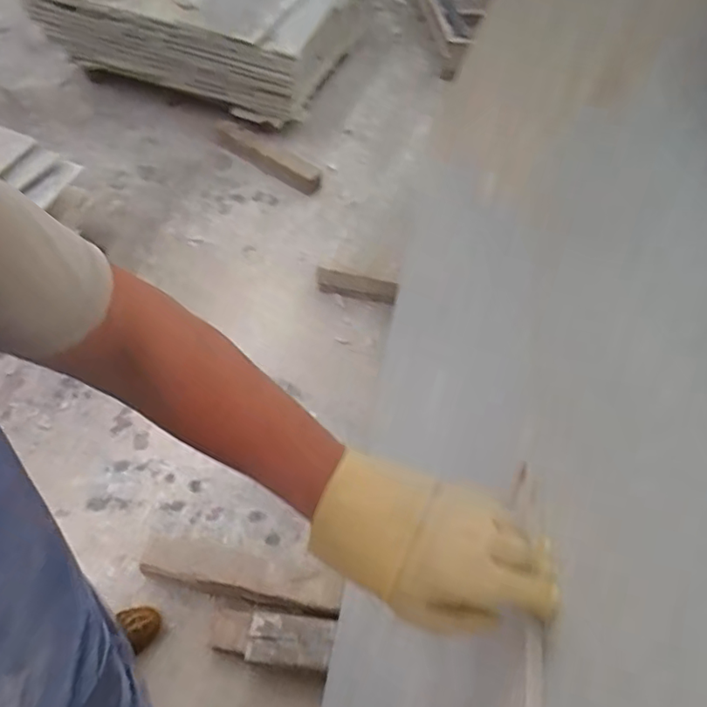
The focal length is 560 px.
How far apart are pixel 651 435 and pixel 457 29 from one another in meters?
1.26

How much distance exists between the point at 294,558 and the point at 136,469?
43.4 centimetres

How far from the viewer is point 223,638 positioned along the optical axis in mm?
1167

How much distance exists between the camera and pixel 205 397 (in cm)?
39.5

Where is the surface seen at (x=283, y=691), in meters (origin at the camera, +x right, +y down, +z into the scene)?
(-0.141, 0.677, 1.131)

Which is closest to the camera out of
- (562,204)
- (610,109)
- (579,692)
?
(579,692)

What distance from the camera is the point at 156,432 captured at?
1.38m

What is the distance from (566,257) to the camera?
1200 mm

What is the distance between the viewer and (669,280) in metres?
1.11

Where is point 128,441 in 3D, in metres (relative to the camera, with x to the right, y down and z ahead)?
(-0.546, 0.213, 1.373)

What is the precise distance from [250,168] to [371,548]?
153.4cm

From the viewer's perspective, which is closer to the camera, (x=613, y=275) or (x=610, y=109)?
(x=610, y=109)

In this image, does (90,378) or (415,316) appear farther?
(415,316)

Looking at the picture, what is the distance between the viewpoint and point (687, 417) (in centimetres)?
134.6

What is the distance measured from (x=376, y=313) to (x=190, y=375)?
1213 mm

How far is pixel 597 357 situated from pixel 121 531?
1167 millimetres

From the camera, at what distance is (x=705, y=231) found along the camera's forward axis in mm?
992

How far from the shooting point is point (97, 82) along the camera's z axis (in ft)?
6.09

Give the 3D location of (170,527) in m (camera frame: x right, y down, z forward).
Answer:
(-0.411, 0.391, 1.270)

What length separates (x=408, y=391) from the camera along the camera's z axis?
1569 millimetres

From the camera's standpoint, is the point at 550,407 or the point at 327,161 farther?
the point at 327,161

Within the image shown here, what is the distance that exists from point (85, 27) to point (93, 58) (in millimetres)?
115

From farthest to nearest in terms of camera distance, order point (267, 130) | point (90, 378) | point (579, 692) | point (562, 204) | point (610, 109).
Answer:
1. point (267, 130)
2. point (562, 204)
3. point (610, 109)
4. point (90, 378)
5. point (579, 692)
